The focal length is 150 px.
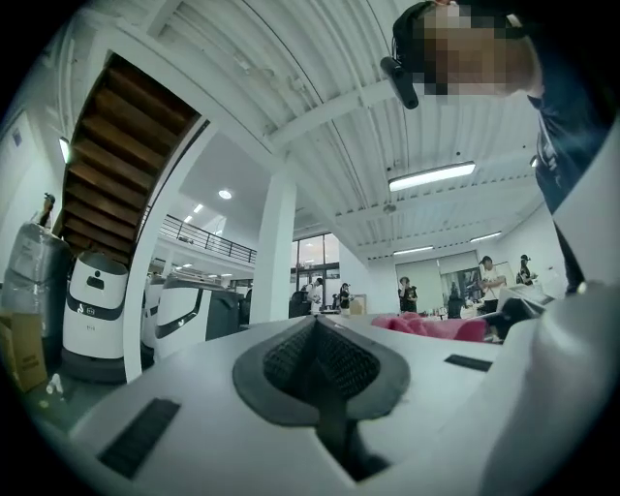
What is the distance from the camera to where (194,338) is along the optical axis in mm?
818

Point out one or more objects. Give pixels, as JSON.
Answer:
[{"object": "cloth", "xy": [437, 326]}]

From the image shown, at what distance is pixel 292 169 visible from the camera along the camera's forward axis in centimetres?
166.1

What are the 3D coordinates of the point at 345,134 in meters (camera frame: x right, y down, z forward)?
(0.368, -1.233, 1.408)

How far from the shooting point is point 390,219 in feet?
10.051

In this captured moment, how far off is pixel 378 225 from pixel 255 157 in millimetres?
2968

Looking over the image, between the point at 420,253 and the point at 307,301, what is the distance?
17.185 ft

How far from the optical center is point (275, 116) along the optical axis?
47.98 inches

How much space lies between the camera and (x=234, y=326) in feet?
3.725

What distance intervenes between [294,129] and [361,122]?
2.380 ft

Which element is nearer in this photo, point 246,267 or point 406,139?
point 406,139

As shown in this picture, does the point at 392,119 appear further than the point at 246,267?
No

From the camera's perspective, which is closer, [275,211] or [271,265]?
[271,265]

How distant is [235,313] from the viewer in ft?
3.889

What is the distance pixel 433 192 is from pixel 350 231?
2044 mm

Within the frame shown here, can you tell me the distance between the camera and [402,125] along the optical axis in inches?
47.17

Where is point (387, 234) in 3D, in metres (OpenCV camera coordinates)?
(2.083, -0.232, 3.793)

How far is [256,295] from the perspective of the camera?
1.142 metres
